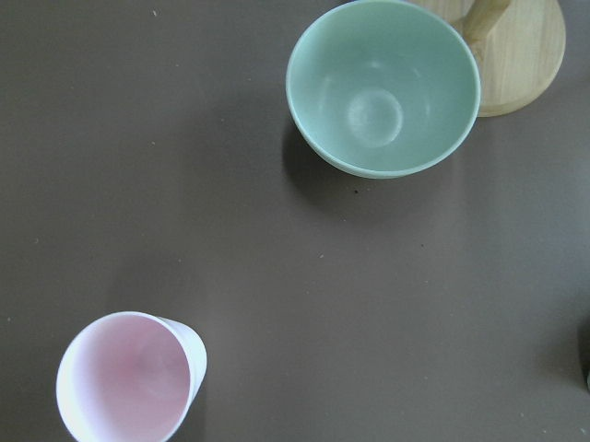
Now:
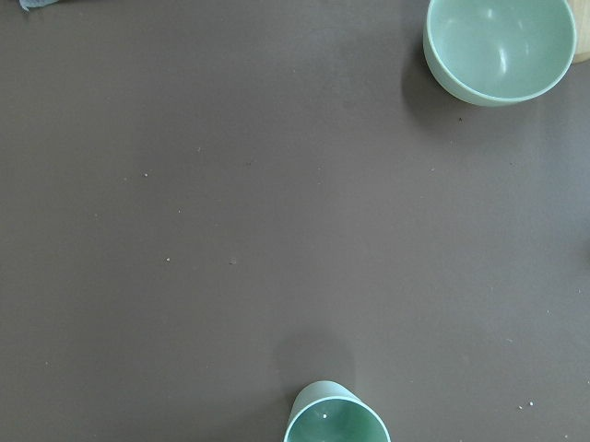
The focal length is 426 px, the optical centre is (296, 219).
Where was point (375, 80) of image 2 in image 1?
[248, 151]
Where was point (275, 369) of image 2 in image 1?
out of view
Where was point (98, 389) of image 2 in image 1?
out of view
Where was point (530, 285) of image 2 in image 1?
[454, 409]
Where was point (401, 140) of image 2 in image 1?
[280, 223]
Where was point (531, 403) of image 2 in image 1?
out of view
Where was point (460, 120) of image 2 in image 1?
[354, 193]
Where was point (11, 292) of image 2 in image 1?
out of view
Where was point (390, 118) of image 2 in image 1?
[266, 196]
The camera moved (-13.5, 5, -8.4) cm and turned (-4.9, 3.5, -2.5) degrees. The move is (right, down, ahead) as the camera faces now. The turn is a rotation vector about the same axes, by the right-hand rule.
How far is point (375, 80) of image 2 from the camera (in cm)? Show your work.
In image 1: (248, 151)
Lens distortion: small
Corrected for the turn = (248, 151) rotated by (4.9, -3.5, 2.5) degrees = (224, 110)
Parallax in x = 224 - 375 = -151 px
Pixels from centre = 224 - 296 = -72 px
Depth = (focal length × move right - pixels from centre × move ahead) / parallax = (426 × (-13.5) - (-72) × (-8.4)) / (-151) = (-5751 - 604.8) / (-151) = -6355.8 / (-151) = 42.1 cm
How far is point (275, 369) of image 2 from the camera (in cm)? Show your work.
In image 1: out of view, so can't triangulate
Depth ≈ 38.5 cm
